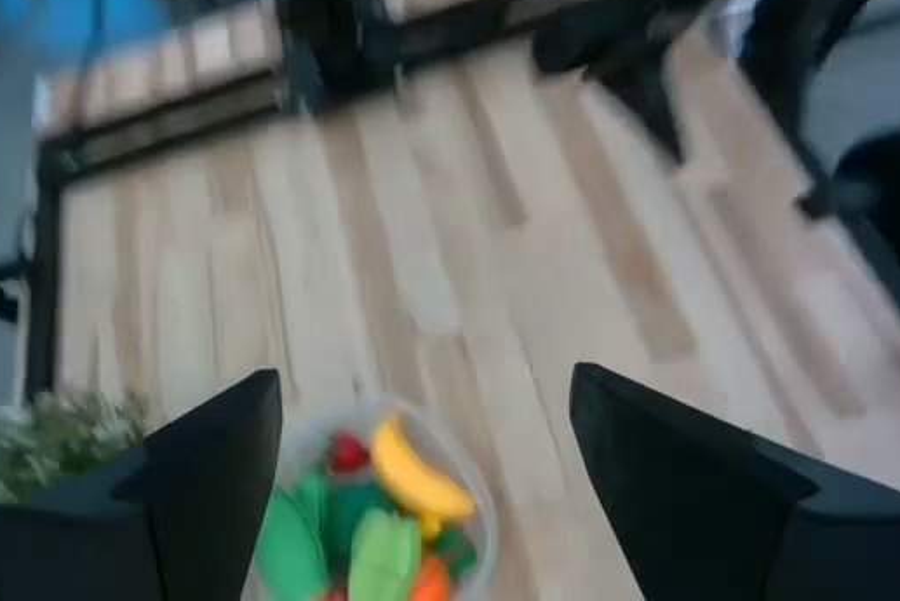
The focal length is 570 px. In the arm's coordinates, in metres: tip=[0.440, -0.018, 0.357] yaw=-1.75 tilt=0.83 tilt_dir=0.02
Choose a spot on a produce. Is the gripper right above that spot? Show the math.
Produce: pixel (375, 514)
Going straight down, the gripper lands at: (485, 524)
Error right in the picture ≈ -0.074 m
Error up in the picture ≈ 0.006 m
Picture right, in the arm's axes = (cos(yaw), sin(yaw)) = (cos(-1.75), sin(-1.75)) = (-0.178, -0.984)
Picture up, in the arm's axes = (-sin(yaw), cos(yaw)) = (0.984, -0.178)
Move = error right · picture right + error up · picture up = -0.074 · (-0.178, -0.984) + 0.006 · (0.984, -0.178) = (0.019, 0.072) m
New position = tip + move = (0.440, -0.018) + (0.019, 0.072) = (0.459, 0.054) m
Length of the move = √(0.019² + 0.072²) = 0.074 m
Lined up (within 0.02 m)? 0.074 ≥ 0.02, so no
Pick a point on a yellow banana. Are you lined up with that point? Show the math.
Yellow banana: pixel (418, 472)
Going straight down, the gripper lands at: (485, 524)
Error right in the picture ≈ -0.046 m
Error up in the picture ≈ 0.036 m
Picture right, in the arm's axes = (cos(yaw), sin(yaw)) = (cos(-1.75), sin(-1.75)) = (-0.178, -0.984)
Picture up, in the arm's axes = (-sin(yaw), cos(yaw)) = (0.984, -0.178)
Move = error right · picture right + error up · picture up = -0.046 · (-0.178, -0.984) + 0.036 · (0.984, -0.178) = (0.044, 0.039) m
New position = tip + move = (0.440, -0.018) + (0.044, 0.039) = (0.484, 0.021) m
Length of the move = √(0.044² + 0.039²) = 0.059 m
Lined up (within 0.02 m)? 0.059 ≥ 0.02, so no
